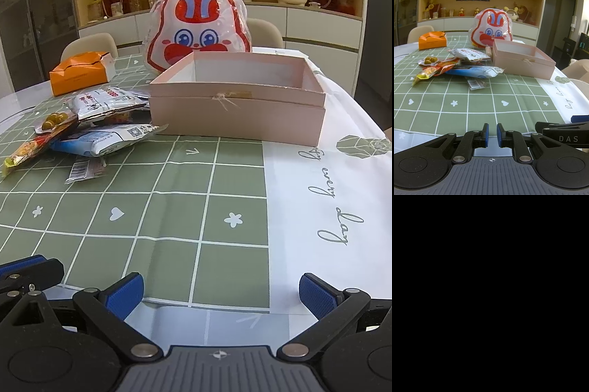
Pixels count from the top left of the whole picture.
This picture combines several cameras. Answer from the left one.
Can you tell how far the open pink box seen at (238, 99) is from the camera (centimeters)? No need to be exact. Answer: 26
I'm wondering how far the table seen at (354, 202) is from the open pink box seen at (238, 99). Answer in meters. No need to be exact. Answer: 0.16
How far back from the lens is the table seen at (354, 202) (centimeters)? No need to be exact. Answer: 20
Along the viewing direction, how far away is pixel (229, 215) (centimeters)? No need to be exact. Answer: 20
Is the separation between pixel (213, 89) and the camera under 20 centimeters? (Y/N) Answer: N
